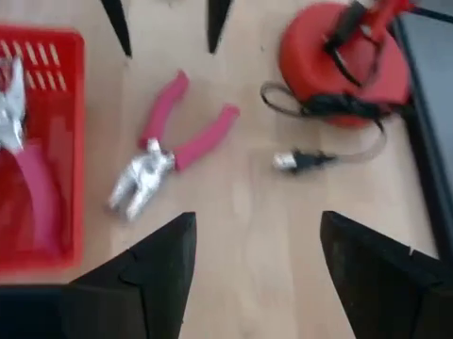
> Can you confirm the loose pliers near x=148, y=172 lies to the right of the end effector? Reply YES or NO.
NO.
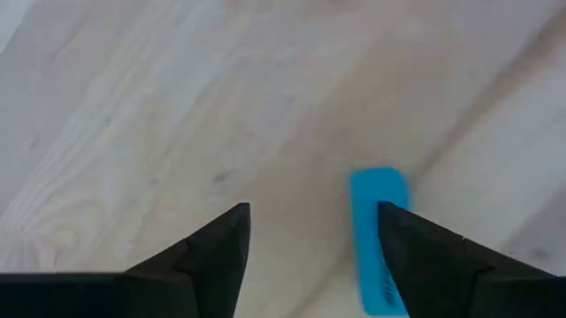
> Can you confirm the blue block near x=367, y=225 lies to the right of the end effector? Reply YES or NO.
YES.
